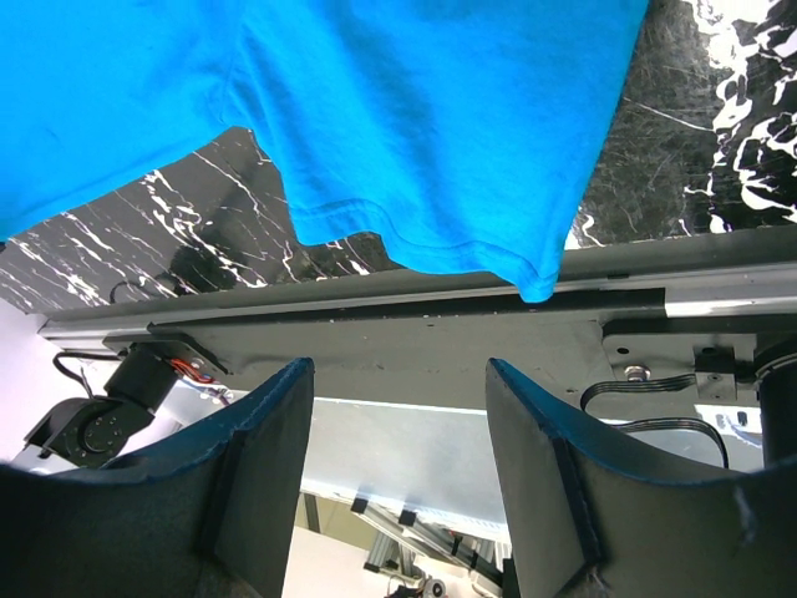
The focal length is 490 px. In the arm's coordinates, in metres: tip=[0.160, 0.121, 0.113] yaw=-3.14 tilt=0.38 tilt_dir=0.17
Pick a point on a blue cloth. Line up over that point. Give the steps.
Blue cloth: pixel (441, 125)
Where the gripper would land: (487, 167)
Gap right in the picture ≈ -0.021 m
Gap up in the picture ≈ 0.017 m
Picture right, in the arm's axes = (cos(yaw), sin(yaw)) = (cos(-3.14), sin(-3.14)) = (-1.000, -0.002)
Picture up, in the arm's axes = (-sin(yaw), cos(yaw)) = (0.002, -1.000)
Move = gap right × picture right + gap up × picture up = -0.021 × (-1.000, -0.002) + 0.017 × (0.002, -1.000) = (0.021, -0.017) m
Target = tip + move = (0.160, 0.121) + (0.021, -0.017) = (0.181, 0.104) m
Distance to move = √(0.021² + (-0.017)²) = 0.027 m
Lined up before moving (within 0.02 m)? 0.027 ≥ 0.02, so no
